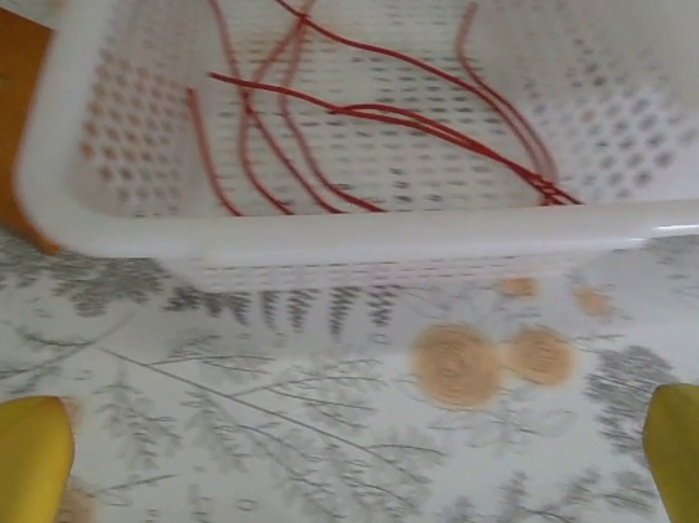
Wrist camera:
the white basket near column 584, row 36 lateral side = right
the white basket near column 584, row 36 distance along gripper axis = 243 millimetres
